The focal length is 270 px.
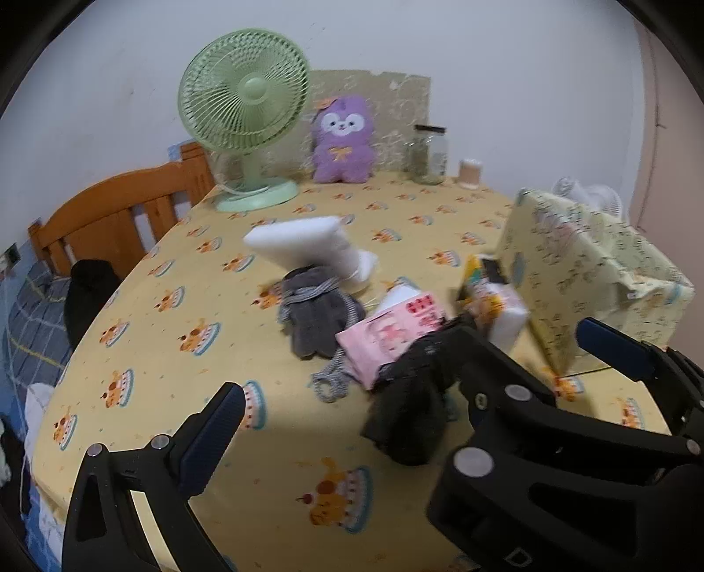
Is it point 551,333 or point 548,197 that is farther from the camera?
point 548,197

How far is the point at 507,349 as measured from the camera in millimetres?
168

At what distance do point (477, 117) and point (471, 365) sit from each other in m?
0.777

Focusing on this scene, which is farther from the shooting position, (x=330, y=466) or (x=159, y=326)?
(x=159, y=326)

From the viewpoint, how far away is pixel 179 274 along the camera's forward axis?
0.905ft

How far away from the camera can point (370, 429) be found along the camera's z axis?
116 millimetres

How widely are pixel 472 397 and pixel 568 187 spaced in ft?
2.697

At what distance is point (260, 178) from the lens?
47.0 centimetres

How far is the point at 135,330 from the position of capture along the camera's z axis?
203 millimetres

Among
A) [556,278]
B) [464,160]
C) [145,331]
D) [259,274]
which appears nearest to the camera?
[556,278]

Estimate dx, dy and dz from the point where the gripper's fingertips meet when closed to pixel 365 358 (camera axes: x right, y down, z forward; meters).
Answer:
(0.006, -0.004, 0.034)

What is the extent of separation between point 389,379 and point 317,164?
0.547 m

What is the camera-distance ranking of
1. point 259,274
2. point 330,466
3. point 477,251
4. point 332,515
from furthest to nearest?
point 477,251, point 259,274, point 330,466, point 332,515

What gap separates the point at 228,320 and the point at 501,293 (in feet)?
0.705

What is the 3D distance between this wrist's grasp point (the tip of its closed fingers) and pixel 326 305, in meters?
0.061

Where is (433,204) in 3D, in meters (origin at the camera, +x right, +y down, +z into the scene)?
(0.140, -0.185, 0.448)

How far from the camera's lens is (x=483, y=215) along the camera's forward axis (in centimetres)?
41.8

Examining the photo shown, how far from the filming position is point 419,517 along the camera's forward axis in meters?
0.104

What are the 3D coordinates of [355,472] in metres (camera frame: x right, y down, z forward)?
(0.000, 0.088, 0.126)

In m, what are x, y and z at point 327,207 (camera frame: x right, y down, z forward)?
(-0.046, -0.168, 0.428)

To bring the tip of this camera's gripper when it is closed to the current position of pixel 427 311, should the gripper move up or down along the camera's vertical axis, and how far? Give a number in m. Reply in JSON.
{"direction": "up", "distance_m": 0.032}

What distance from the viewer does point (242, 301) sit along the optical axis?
0.776 feet

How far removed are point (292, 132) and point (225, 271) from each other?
18.94 inches

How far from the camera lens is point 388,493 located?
0.380 feet

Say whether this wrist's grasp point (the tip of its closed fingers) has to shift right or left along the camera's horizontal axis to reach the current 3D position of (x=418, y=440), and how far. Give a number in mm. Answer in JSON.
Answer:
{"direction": "right", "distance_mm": 29}

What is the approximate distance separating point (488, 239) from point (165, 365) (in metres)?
0.406

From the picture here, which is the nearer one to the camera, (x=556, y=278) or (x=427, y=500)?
(x=427, y=500)
